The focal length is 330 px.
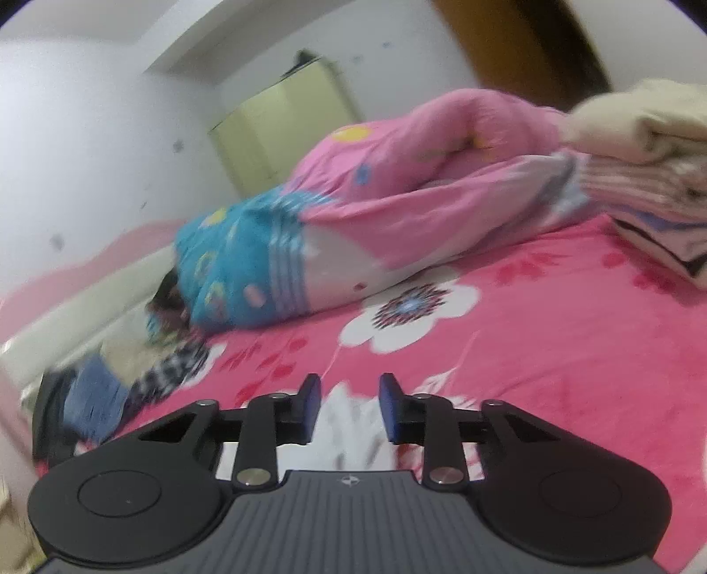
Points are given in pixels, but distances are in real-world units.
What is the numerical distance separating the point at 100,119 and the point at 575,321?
2.220 meters

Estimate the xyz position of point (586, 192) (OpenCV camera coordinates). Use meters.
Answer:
(0.371, -0.176, 0.406)

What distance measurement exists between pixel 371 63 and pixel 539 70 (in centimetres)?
126.9

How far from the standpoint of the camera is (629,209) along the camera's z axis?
0.292m

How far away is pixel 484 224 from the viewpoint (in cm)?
51.5

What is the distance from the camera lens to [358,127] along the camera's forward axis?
0.844 meters

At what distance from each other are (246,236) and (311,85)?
1.779 metres

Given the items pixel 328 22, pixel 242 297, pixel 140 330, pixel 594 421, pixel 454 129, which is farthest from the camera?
pixel 328 22

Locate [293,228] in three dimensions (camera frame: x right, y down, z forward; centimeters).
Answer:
(-11.2, -14.2, 61.3)

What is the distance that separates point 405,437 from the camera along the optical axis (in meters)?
0.088

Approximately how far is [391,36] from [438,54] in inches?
15.24

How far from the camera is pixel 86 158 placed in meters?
1.183

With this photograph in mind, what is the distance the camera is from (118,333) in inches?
44.63

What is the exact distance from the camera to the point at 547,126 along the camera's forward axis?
531mm

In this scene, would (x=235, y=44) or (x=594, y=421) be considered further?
(x=235, y=44)

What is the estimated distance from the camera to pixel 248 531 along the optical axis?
0.042m

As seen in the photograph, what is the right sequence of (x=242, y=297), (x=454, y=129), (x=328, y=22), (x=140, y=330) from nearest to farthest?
1. (x=454, y=129)
2. (x=242, y=297)
3. (x=140, y=330)
4. (x=328, y=22)

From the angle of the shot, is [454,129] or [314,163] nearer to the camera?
[454,129]

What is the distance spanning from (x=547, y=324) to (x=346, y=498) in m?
0.343

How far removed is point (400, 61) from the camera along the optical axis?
1.990 meters

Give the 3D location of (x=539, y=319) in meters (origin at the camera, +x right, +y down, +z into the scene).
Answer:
(0.214, 0.018, 0.335)

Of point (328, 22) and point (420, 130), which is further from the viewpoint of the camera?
point (328, 22)

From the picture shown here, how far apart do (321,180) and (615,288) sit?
2.281 ft
